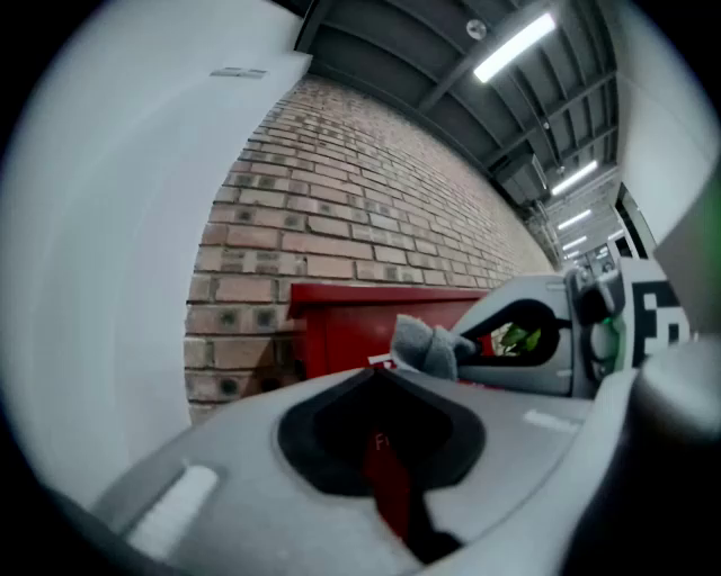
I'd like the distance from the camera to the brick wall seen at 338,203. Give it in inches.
18.4
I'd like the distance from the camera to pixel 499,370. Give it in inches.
3.9
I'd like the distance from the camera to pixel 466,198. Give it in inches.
43.1
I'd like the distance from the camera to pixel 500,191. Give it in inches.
90.9
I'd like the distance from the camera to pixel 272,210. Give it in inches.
14.3
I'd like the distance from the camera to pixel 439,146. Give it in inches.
54.4
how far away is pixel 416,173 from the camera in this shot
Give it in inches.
31.4
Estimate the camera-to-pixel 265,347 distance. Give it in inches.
10.9
